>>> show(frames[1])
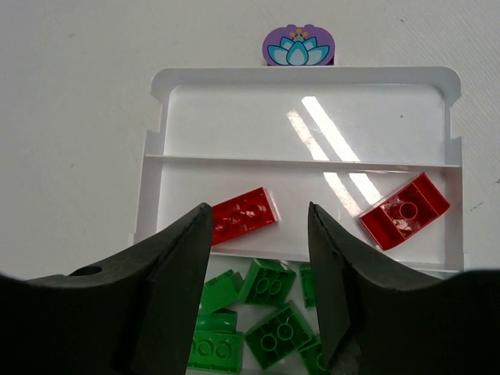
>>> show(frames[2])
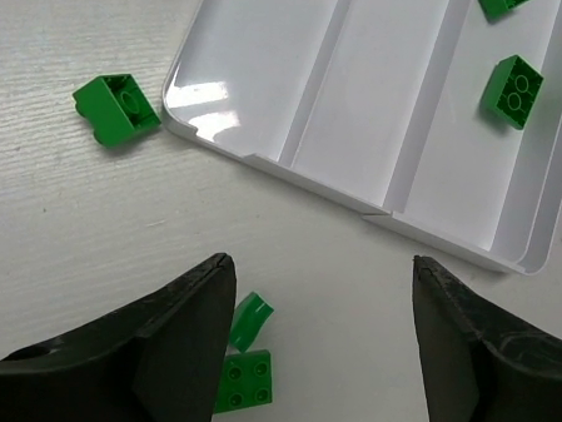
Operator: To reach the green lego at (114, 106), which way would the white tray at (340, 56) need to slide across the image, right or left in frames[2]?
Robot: left
